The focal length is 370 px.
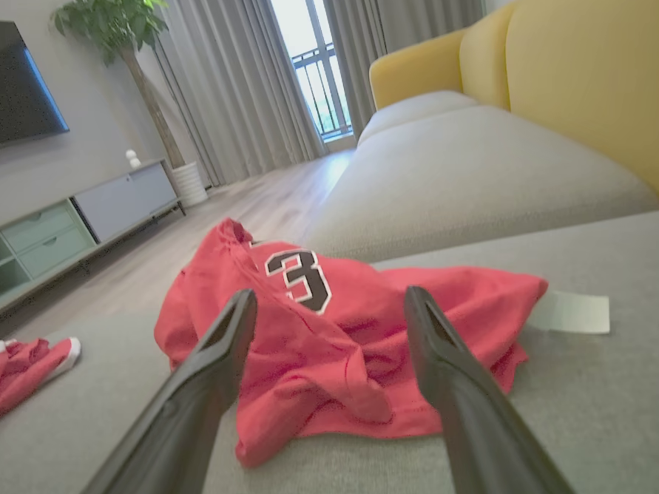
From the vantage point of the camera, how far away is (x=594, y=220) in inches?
19.87

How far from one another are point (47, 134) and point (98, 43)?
3.308 ft

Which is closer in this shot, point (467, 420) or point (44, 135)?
point (467, 420)

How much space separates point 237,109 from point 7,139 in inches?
80.38

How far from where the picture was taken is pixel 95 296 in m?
1.86

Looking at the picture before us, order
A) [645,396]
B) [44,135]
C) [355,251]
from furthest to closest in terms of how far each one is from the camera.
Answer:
[44,135] → [355,251] → [645,396]

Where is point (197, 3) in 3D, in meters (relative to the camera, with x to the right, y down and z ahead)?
(-1.210, -2.224, 3.402)

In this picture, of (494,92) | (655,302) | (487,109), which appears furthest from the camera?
(494,92)

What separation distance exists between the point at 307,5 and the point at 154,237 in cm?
248.8

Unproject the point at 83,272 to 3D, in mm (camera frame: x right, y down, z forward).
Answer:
(-1627, 169, 2363)

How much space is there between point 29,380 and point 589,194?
737mm

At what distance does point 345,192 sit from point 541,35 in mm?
675

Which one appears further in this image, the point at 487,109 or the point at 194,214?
the point at 194,214

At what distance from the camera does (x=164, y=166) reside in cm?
296.5

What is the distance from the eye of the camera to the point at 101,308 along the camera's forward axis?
5.460ft

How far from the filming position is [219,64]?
3585 mm

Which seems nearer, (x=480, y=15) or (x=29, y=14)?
(x=29, y=14)

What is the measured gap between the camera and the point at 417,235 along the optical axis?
1.886 ft

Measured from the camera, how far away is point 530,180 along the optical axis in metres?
0.57

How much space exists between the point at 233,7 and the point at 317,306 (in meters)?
3.91

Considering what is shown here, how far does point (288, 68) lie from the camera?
348.9 cm

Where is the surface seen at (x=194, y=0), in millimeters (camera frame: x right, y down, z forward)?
(-1229, -2249, 3397)

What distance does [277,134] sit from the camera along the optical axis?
3776 mm
